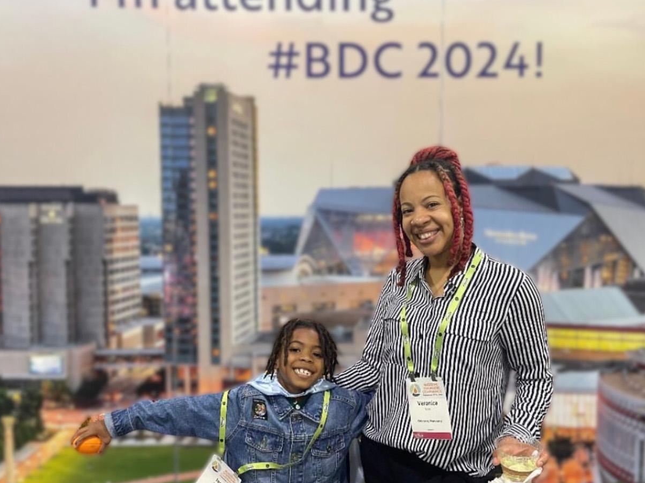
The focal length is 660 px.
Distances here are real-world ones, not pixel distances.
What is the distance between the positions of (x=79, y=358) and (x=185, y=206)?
102cm

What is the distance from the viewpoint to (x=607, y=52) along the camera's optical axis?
129 inches

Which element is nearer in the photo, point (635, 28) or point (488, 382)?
point (488, 382)

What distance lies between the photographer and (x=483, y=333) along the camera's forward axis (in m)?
1.09

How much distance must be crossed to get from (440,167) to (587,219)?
2597 mm

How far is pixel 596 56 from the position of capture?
3275 mm

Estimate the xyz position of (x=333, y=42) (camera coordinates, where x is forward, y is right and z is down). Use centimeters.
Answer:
(323, 5, -96)

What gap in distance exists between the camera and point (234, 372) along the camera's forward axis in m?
3.50

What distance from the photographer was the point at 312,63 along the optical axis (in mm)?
3248

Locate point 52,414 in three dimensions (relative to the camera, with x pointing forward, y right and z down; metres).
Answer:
(3.51, -1.45, 0.93)

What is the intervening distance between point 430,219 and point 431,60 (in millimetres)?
2344

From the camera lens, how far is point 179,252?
3.44 meters

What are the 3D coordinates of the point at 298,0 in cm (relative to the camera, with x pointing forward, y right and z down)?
(316, -11, -115)

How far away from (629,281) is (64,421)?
3.04 metres

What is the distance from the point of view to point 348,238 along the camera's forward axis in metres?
3.40

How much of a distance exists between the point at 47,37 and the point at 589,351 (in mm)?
3156

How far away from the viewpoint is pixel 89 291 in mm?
3517

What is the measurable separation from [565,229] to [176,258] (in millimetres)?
2005

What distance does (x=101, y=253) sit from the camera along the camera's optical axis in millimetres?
3490

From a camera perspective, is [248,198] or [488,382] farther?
[248,198]
